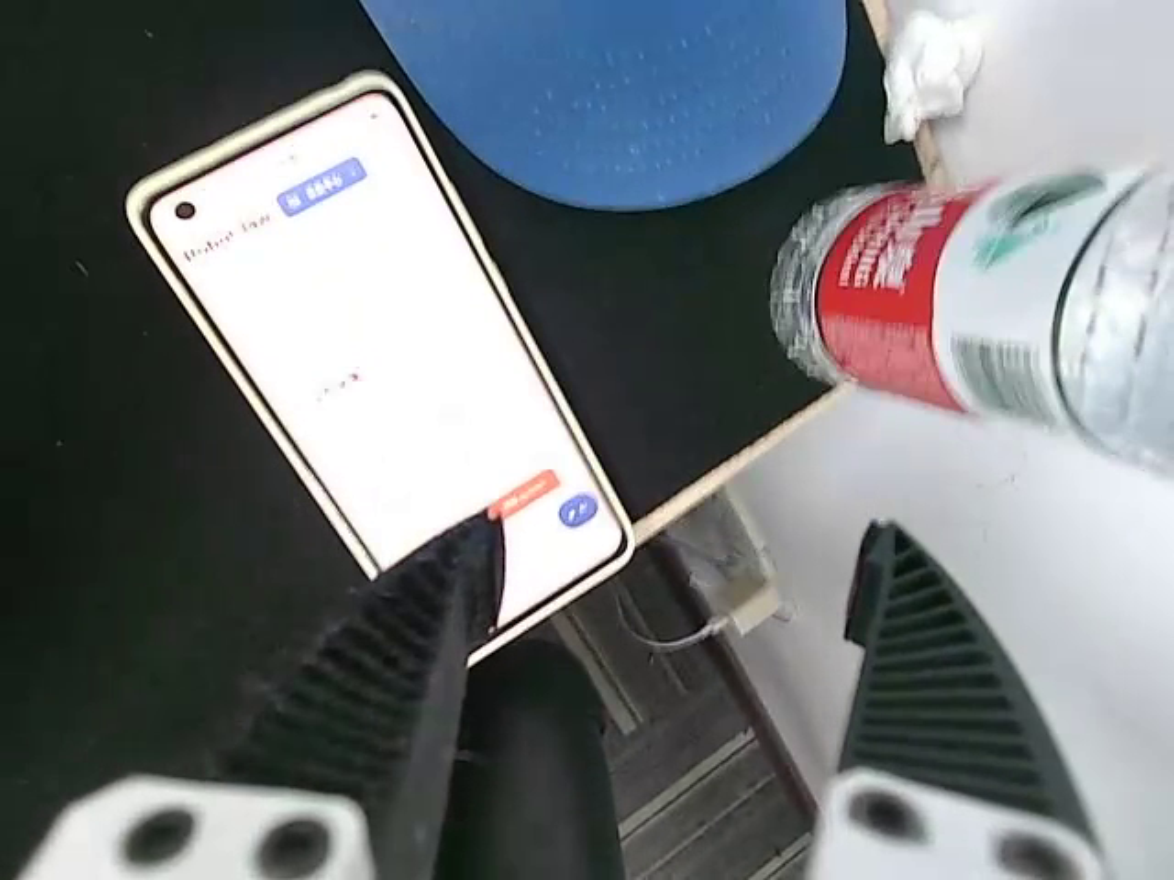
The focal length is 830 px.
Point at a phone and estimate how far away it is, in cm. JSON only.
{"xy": [369, 351], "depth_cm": 23.5}
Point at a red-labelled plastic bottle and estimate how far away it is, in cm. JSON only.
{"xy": [973, 303], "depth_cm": 19.0}
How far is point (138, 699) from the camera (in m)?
0.241
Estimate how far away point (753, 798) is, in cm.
133.6
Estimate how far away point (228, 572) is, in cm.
24.0
